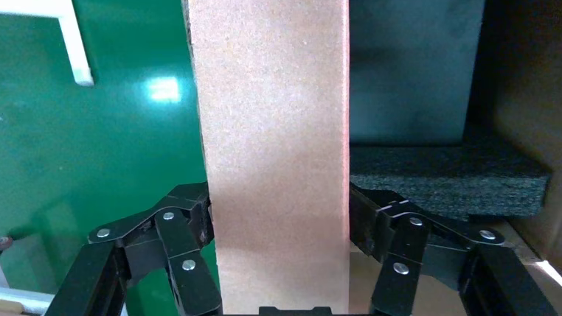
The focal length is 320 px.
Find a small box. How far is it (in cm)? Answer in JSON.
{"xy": [273, 116], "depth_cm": 12.3}
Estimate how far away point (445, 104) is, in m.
0.385
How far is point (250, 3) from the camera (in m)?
0.114
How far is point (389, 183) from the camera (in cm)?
33.6
